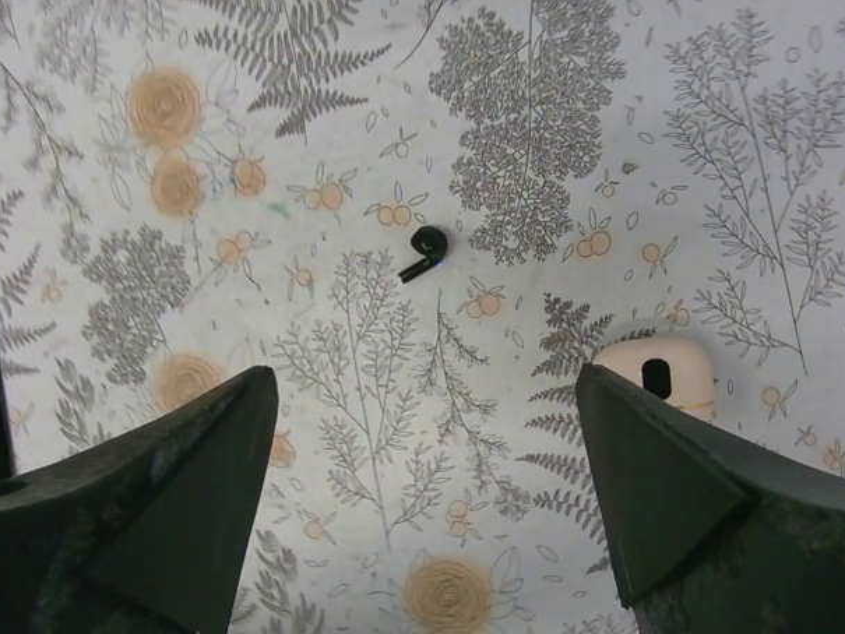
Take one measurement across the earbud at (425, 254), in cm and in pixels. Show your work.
Physical size ~ 2.4 cm
Edge pixels: (418, 276), (434, 228)
Size in the image = sqrt((434 - 418)**2 + (276 - 228)**2) = 51 px
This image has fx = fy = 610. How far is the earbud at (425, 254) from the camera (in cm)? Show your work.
Distance from the camera = focal length * physical size / size in the image = 610 * 2.4 / 51 = 28.7 cm
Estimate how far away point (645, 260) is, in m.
0.28
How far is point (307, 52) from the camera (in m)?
0.30
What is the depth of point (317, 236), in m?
0.30
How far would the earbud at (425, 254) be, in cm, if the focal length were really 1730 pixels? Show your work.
Distance from the camera = focal length * physical size / size in the image = 1730 * 2.4 / 51 = 81.4 cm
